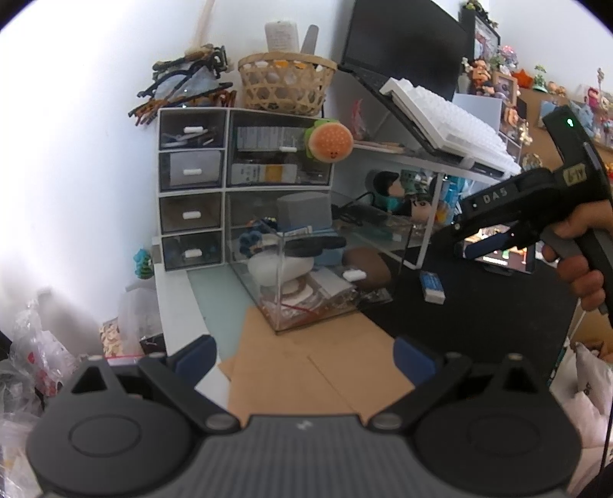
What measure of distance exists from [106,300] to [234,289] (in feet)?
1.021

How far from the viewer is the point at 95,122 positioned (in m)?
0.292

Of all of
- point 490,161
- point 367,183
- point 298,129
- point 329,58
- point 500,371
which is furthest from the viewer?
point 367,183

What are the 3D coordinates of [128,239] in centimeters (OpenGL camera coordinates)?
(-29.0, 4.9, -39.9)

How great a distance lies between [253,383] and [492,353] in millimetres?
223

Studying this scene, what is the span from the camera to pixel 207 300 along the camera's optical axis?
0.878 feet

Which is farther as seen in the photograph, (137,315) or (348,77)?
(348,77)

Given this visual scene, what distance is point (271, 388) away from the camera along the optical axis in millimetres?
176

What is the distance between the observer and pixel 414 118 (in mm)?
309

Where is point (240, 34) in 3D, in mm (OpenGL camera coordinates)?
(-103, 380, -330)

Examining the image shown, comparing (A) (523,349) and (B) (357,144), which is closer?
(A) (523,349)

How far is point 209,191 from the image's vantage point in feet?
0.954

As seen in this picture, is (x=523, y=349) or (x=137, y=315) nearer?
(x=523, y=349)

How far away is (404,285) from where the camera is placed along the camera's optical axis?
0.328 meters

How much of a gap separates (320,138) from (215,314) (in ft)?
0.733

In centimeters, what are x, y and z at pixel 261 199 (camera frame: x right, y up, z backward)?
(-5.2, 8.3, -32.9)

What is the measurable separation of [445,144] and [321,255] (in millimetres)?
206

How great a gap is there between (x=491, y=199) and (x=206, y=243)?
296 mm

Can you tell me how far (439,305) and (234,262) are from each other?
0.241m

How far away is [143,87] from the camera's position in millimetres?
306

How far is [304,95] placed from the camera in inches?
10.62

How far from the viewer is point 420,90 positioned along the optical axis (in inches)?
12.86

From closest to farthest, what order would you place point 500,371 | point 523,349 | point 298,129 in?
1. point 500,371
2. point 523,349
3. point 298,129
